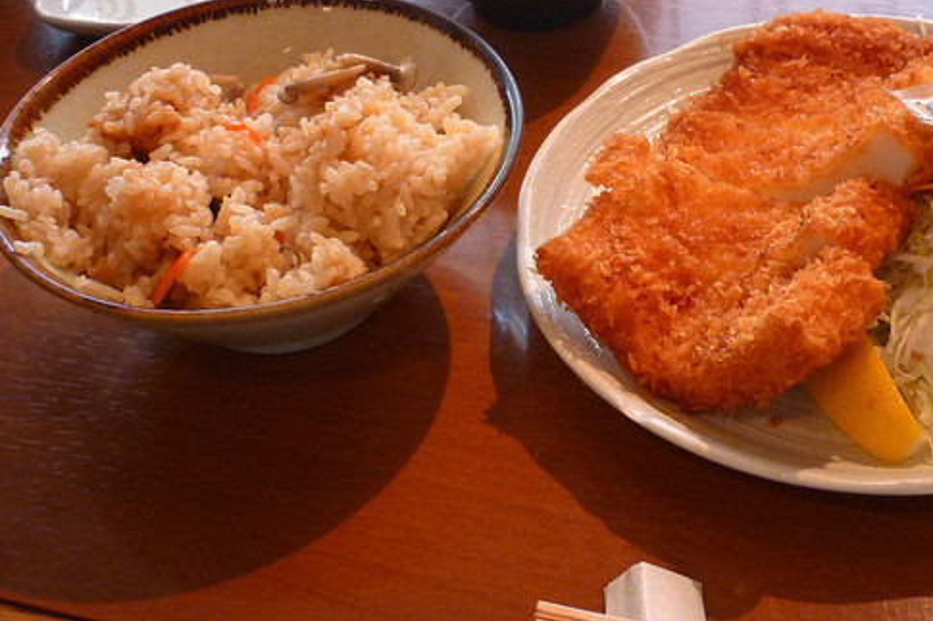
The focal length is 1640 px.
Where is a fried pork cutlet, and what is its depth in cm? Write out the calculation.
Pixel: (720, 273)
Opposite edges: (535, 258), (882, 285)
Apparent size = √((882 - 535)² + (285 - 258)²) = 348 px
Real size ≈ 11.6 cm
Depth = focal length · real size / apparent size = 1640 · 11.6 / 348 = 54.7 cm
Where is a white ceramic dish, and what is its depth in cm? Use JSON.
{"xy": [743, 431], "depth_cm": 52.9}
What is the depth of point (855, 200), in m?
0.565
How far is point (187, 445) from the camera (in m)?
0.547
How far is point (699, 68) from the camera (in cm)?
66.6
